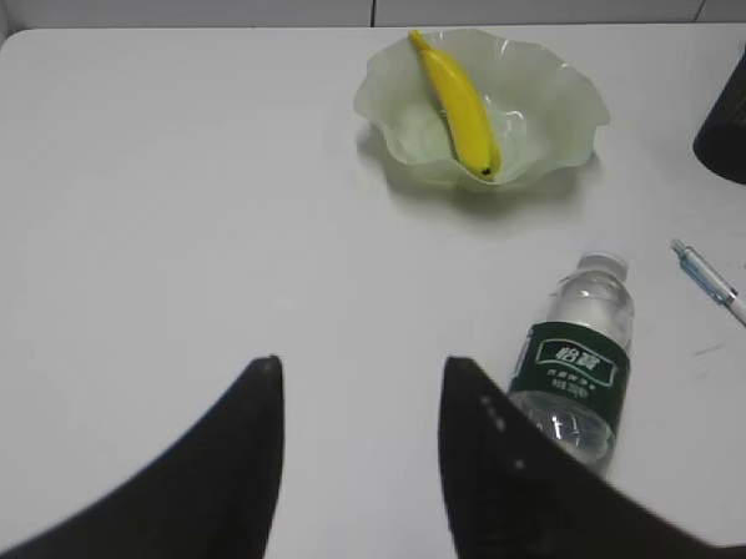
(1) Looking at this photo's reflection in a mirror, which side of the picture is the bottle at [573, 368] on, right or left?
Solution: left
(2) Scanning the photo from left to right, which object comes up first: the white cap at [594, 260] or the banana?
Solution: the banana
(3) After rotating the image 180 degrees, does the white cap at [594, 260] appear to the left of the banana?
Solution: yes
